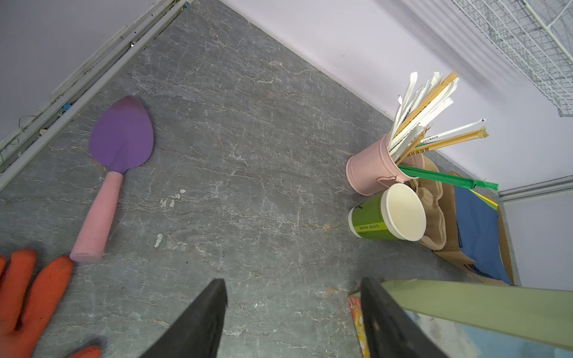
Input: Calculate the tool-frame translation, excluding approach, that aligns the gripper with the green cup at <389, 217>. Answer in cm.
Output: 15.5 right, 10.3 down
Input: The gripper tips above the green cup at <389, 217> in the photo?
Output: no
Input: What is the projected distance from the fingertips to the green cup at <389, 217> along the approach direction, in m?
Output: 0.187
